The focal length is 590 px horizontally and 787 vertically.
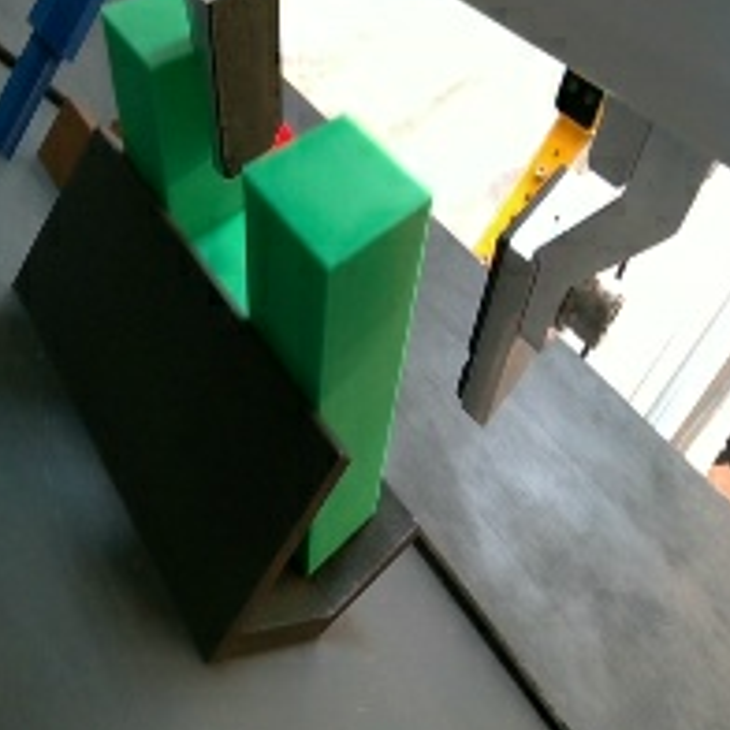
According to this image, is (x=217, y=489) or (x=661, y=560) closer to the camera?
(x=217, y=489)

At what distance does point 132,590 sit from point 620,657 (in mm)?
298

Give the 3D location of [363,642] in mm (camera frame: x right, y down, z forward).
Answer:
(-1, 73, 206)

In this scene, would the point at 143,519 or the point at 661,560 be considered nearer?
the point at 143,519

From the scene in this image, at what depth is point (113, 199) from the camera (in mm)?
169

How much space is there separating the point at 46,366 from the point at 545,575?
293 mm

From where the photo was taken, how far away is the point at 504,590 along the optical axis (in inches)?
13.62

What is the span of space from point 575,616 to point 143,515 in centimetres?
27.9

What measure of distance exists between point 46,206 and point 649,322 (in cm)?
48.6

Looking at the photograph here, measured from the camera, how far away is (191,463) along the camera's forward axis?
14.3 centimetres

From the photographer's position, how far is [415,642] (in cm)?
24.6

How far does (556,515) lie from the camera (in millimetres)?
381

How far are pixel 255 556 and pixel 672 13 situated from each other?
108 millimetres

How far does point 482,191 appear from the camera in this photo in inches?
24.58

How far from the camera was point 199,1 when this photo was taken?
0.133 metres

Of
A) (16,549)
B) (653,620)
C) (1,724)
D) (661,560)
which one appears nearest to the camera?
(1,724)

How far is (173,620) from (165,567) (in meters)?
0.011

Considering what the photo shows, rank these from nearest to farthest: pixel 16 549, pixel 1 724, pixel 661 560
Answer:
pixel 1 724, pixel 16 549, pixel 661 560

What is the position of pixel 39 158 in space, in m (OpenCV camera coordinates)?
(-0.177, -0.085, 0.303)

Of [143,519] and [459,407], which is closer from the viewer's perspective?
[143,519]

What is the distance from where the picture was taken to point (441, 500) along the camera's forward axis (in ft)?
1.216

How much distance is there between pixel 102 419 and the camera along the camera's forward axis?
157 mm

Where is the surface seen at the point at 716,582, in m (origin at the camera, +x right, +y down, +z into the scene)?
(0.217, 0.101, 0.376)
